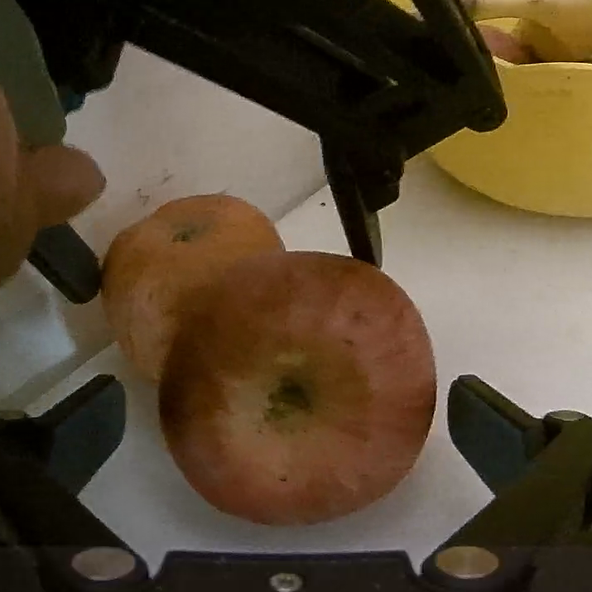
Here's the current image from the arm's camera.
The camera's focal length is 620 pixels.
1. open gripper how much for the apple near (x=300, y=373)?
0.067 meters
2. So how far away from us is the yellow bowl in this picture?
0.198 meters
